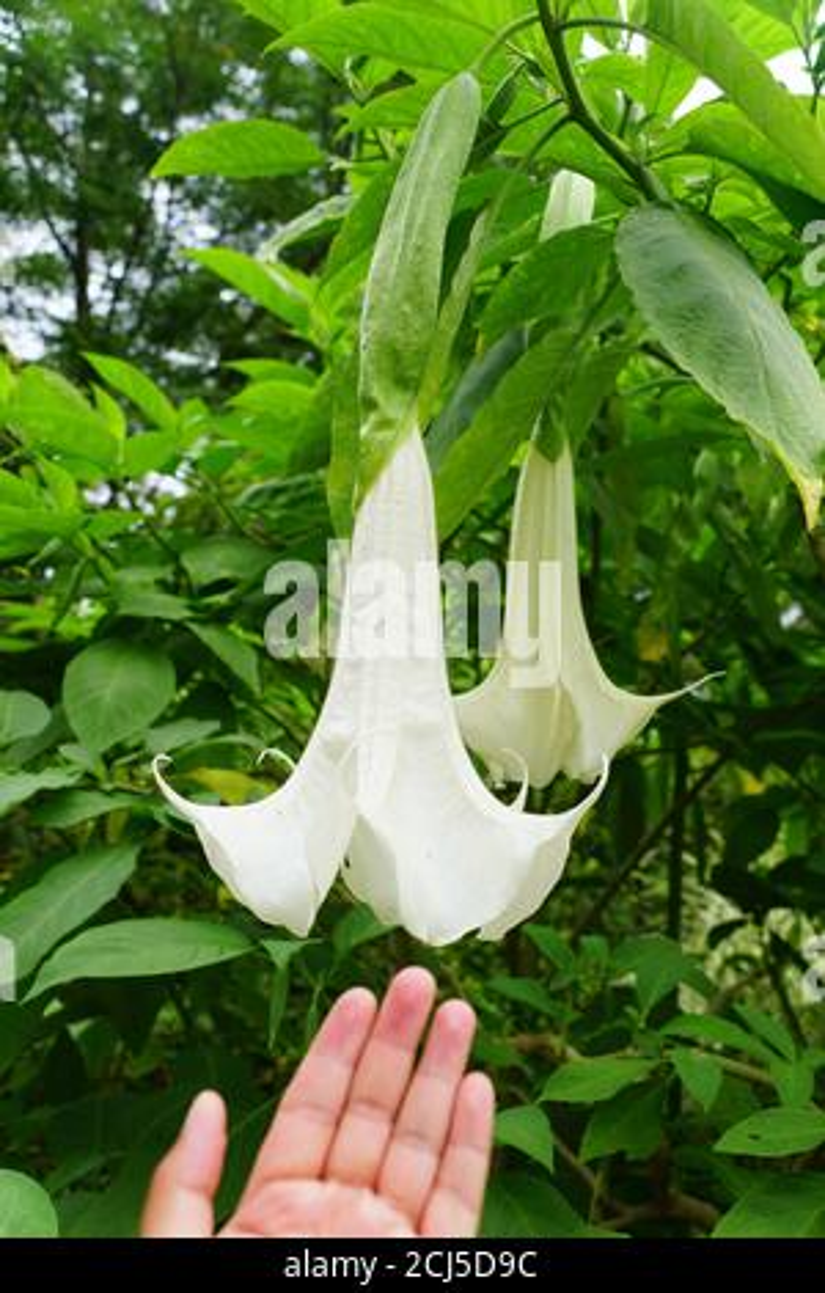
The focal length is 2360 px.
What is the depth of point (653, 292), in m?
1.02
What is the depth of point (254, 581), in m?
1.52
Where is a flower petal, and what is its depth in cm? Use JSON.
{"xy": [565, 658], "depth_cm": 111.5}
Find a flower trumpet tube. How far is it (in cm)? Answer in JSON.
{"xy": [424, 752], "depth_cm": 97.1}
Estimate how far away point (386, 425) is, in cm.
99.0
